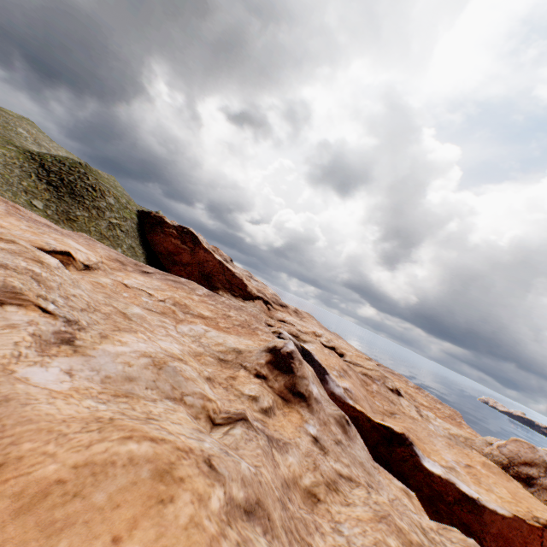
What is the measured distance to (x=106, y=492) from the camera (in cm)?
521

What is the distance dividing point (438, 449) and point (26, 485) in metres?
31.8

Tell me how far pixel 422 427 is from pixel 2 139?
71.2m

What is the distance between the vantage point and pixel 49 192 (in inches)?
1368

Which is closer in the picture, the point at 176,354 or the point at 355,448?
the point at 176,354

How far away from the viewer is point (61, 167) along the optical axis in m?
40.5

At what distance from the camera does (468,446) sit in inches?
1533

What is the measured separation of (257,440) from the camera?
35.6ft

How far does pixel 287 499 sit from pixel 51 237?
86.5 feet

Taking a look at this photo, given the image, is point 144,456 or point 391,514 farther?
point 391,514

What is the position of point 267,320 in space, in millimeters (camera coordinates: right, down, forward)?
(-852, 7279, 41969)

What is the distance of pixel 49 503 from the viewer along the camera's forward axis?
15.4 feet

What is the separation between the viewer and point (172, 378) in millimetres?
11719

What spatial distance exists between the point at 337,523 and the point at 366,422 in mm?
14571

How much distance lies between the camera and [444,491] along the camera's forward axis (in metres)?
20.0

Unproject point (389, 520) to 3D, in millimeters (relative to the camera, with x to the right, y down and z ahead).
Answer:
(4651, 9937, 10984)

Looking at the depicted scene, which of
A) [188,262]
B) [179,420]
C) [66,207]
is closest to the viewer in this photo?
[179,420]

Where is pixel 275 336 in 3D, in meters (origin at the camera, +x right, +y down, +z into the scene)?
(0.21, 6.31, 27.48)

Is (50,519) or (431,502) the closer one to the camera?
(50,519)

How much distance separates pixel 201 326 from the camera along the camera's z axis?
22562 millimetres

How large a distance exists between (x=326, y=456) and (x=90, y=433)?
12.0 meters

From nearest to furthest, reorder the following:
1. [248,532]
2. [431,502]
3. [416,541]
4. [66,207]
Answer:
[248,532]
[416,541]
[431,502]
[66,207]

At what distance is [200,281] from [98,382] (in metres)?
34.6
